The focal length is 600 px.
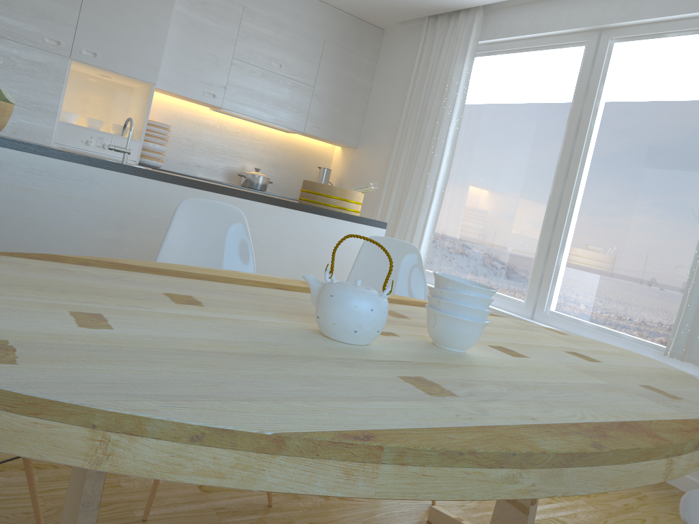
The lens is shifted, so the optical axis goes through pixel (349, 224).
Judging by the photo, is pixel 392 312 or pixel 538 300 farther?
pixel 538 300

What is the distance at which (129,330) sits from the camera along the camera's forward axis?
0.93 metres

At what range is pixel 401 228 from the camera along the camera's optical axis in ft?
15.9

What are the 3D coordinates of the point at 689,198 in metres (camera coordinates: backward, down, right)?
(-3.28, -0.14, 1.84)

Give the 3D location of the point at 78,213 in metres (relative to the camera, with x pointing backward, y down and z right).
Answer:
(-2.60, -0.05, -1.17)

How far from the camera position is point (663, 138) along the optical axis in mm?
3455

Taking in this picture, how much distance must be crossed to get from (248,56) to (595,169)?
9.45 feet

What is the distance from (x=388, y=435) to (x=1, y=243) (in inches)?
89.0

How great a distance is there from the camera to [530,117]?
4.26 meters

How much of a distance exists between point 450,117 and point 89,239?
9.77 ft

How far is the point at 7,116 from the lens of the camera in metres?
2.50

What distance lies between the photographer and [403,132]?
513 cm

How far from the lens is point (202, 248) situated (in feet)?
7.14

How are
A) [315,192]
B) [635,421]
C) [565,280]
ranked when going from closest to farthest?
1. [635,421]
2. [315,192]
3. [565,280]

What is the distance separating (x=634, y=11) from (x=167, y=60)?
129 inches

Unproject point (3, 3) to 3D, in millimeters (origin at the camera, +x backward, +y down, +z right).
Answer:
(-3848, -1403, -2206)

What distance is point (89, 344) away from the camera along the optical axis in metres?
0.82

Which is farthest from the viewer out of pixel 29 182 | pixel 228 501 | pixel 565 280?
pixel 565 280

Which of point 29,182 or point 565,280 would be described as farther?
point 565,280

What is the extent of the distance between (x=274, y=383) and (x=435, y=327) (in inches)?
23.2

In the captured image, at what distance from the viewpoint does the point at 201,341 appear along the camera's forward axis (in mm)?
965

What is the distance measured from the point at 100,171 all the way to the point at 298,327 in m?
1.76
